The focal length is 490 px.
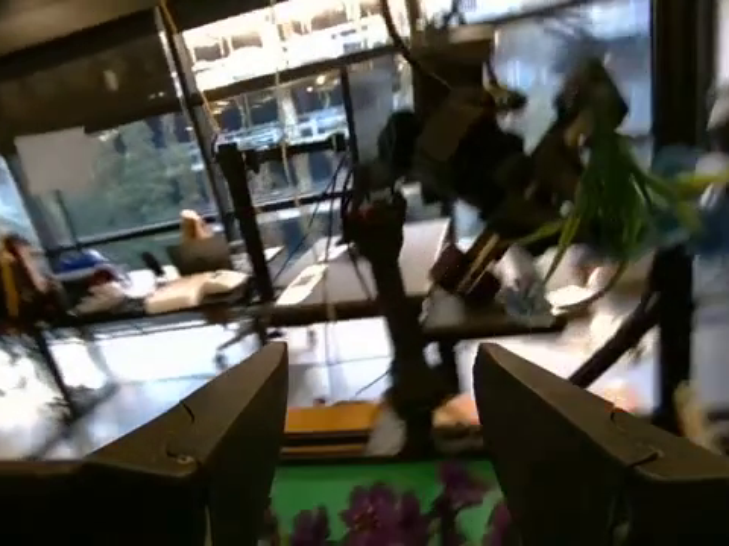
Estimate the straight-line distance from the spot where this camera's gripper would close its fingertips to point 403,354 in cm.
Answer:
67.9

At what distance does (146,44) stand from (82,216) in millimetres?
1223

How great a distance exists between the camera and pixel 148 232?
3.36 m

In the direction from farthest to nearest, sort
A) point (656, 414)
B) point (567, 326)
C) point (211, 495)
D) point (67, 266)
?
point (67, 266) → point (567, 326) → point (656, 414) → point (211, 495)

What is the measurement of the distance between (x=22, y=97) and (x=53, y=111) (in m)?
0.21

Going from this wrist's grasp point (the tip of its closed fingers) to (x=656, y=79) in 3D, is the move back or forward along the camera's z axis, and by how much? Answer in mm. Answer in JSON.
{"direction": "forward", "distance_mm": 445}

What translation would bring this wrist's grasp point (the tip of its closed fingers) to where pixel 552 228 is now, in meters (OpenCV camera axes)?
(0.121, -0.050, 0.228)

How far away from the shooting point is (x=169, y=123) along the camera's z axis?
123.56 inches

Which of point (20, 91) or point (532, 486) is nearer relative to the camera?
point (532, 486)

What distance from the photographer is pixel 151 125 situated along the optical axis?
10.294 ft

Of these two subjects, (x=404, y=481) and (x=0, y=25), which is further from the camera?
(x=0, y=25)

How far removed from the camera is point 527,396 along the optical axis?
0.274ft

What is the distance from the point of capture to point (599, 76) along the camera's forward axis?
0.34 m

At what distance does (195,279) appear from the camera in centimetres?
219.2

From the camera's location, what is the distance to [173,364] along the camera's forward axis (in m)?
3.09

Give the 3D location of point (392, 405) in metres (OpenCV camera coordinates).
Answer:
(0.049, 0.238, 0.881)

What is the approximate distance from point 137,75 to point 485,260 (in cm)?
331.7

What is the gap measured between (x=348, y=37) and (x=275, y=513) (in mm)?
2839

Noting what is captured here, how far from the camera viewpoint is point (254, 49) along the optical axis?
9.783 ft

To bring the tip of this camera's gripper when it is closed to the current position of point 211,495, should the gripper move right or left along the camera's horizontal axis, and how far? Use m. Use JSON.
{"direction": "left", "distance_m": 0.023}

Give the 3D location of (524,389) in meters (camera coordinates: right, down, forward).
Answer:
(0.027, 0.020, 0.084)

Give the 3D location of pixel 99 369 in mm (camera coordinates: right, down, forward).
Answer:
(-1771, 645, 3177)

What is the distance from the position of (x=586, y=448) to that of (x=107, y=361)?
3745 mm

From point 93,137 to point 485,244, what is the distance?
3.47m

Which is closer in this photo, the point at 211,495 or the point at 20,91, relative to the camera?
the point at 211,495

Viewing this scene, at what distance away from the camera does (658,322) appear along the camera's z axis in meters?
0.65

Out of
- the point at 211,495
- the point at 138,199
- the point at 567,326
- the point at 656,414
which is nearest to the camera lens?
the point at 211,495
